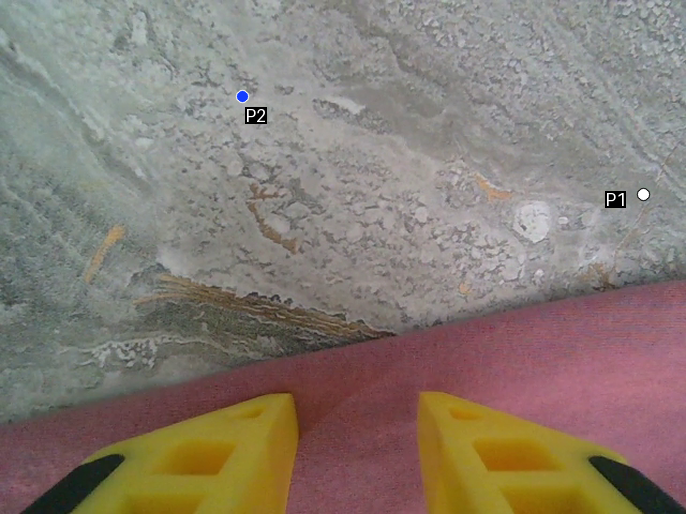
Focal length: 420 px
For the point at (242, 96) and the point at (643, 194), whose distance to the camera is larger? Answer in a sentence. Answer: The more distant is the point at (643, 194).
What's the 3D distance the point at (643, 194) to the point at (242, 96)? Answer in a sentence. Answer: I'd say 10.2cm.
